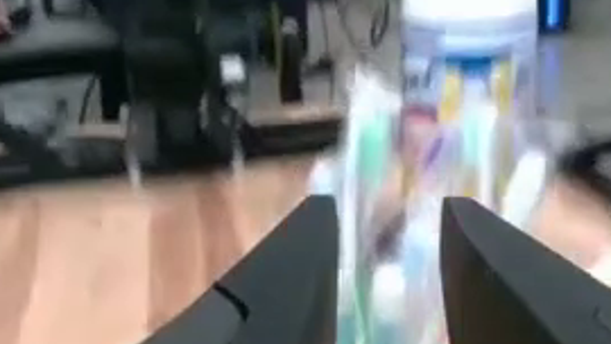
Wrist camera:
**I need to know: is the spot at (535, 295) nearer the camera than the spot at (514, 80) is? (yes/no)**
yes

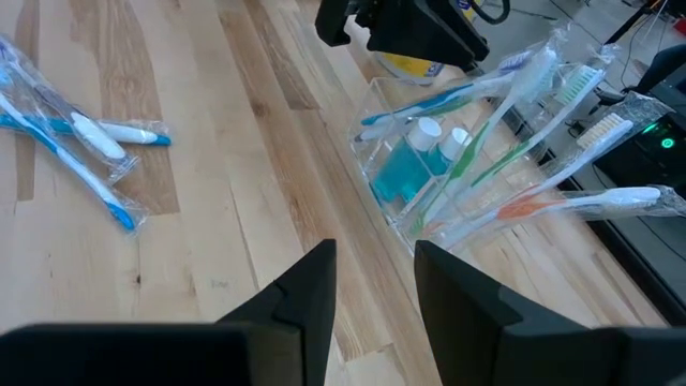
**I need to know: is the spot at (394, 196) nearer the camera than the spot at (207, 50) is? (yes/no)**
yes

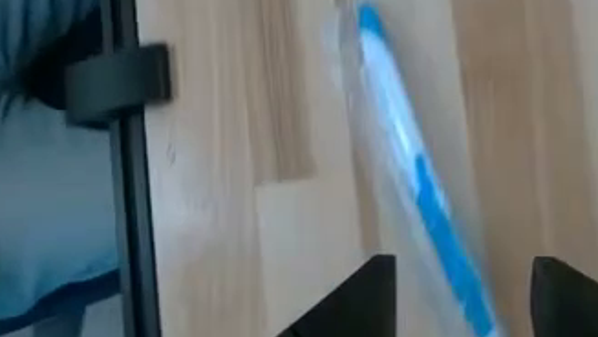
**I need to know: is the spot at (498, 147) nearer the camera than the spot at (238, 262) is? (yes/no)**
yes

